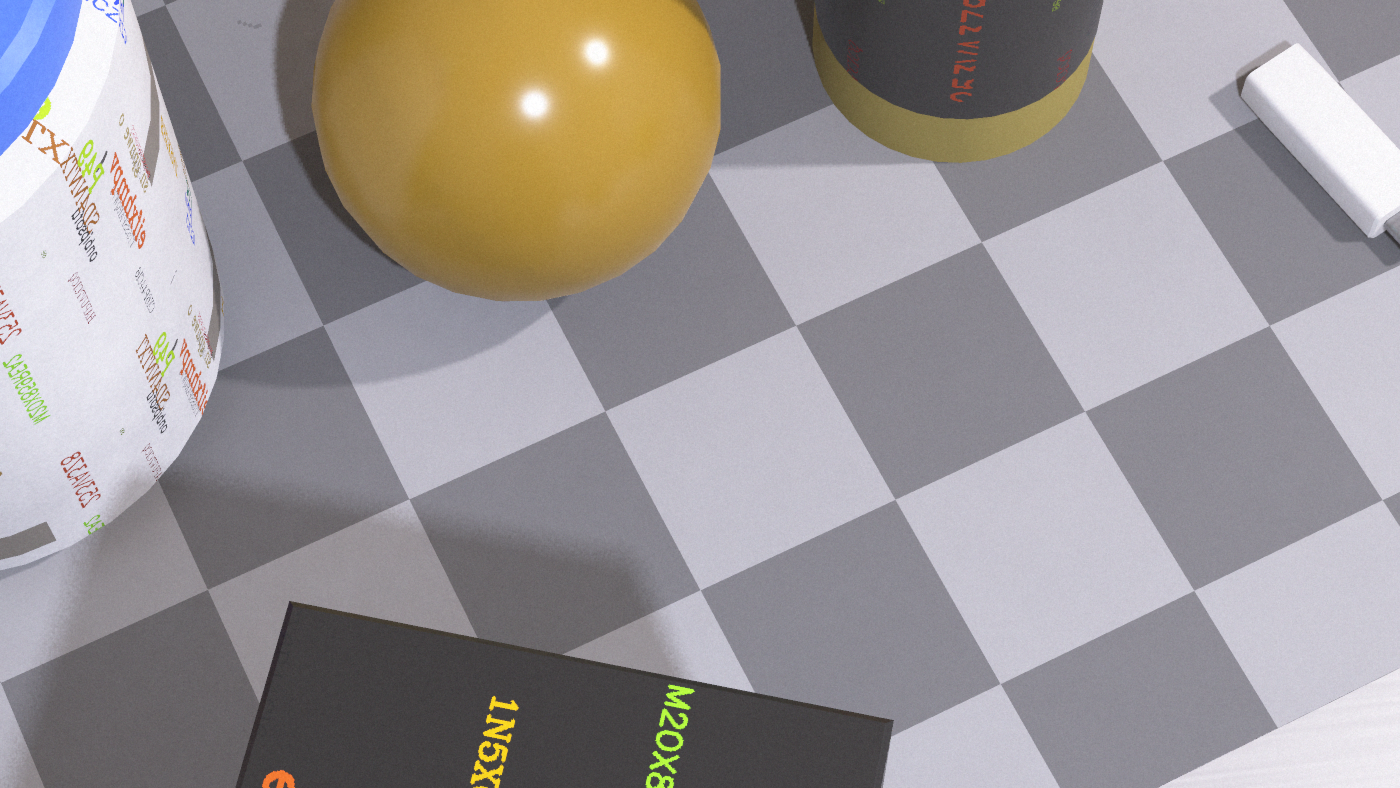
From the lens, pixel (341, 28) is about 46 cm away.
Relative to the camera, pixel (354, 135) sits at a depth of 46 cm.
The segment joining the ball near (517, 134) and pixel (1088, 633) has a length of 12 cm.
